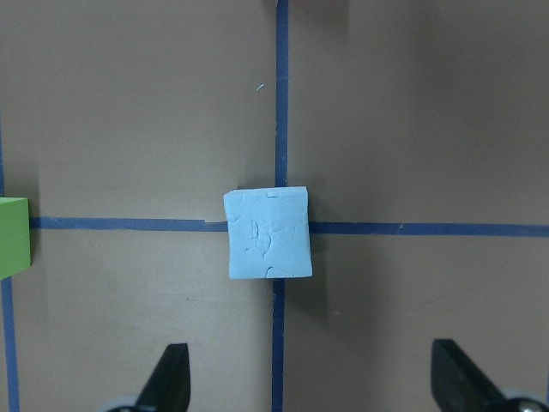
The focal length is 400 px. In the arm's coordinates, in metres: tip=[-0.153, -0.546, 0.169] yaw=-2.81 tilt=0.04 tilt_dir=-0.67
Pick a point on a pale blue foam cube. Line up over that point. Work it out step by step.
Pale blue foam cube: at (269, 246)
Where the gripper would land: (300, 277)
Gap right in the picture ≈ -0.021 m
Gap up in the picture ≈ 0.022 m
Picture right, in the arm's axes = (cos(yaw), sin(yaw)) = (cos(-2.81), sin(-2.81)) = (-0.946, -0.326)
Picture up, in the arm's axes = (-sin(yaw), cos(yaw)) = (0.326, -0.946)
Move = gap right × picture right + gap up × picture up = -0.021 × (-0.946, -0.326) + 0.022 × (0.326, -0.946) = (0.027, -0.014) m
Target = tip + move = (-0.153, -0.546) + (0.027, -0.014) = (-0.126, -0.560) m
Distance to move = √(0.027² + (-0.014)²) = 0.030 m
Lined up before the move (within 0.02 m)? 0.030 ≥ 0.02, so no
